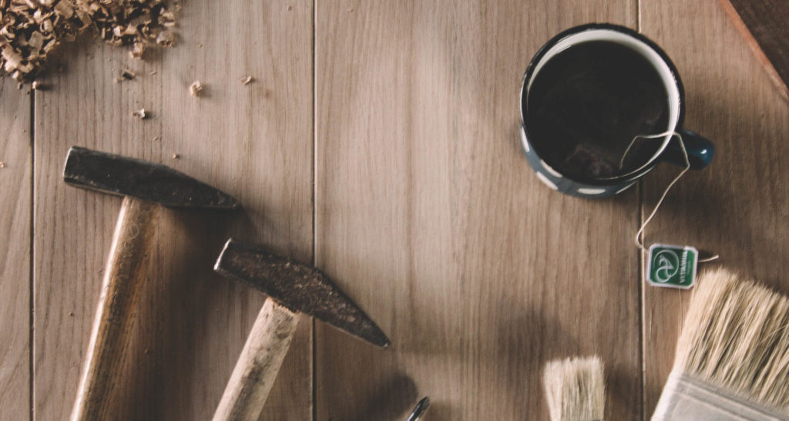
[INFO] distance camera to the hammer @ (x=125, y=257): 43.1 centimetres
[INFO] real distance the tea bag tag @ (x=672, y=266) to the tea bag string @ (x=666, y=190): 4.9 centimetres
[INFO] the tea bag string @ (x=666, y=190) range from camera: 45.9 centimetres
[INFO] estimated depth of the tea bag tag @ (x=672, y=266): 45.6 centimetres
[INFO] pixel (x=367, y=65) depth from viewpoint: 46.4 centimetres
